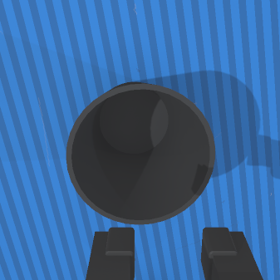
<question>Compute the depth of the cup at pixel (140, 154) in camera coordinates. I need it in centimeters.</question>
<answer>30.6 centimeters.</answer>
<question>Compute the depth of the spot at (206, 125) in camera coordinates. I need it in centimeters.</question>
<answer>21.6 centimeters.</answer>
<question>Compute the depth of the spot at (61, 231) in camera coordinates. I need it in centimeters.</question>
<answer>32.7 centimeters.</answer>
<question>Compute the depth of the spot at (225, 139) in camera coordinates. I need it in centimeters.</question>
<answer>31.2 centimeters.</answer>
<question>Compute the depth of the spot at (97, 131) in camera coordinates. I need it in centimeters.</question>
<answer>28.9 centimeters.</answer>
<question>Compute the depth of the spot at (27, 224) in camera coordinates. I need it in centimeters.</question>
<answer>32.4 centimeters.</answer>
